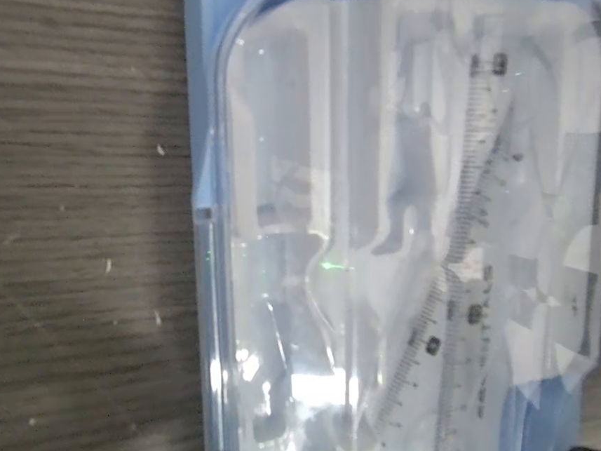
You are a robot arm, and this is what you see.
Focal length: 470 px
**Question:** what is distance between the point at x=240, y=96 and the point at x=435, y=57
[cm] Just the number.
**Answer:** 4.3

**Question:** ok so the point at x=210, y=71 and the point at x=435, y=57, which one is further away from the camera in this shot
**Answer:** point at x=435, y=57

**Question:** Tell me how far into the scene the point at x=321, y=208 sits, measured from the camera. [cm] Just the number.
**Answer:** 9.7

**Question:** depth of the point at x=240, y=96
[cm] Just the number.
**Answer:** 8.7

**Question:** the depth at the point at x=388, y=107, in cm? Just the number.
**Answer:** 10.2

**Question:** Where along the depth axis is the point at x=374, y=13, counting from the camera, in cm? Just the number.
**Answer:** 9.7

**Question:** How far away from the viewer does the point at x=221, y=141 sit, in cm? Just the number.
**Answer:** 8.6

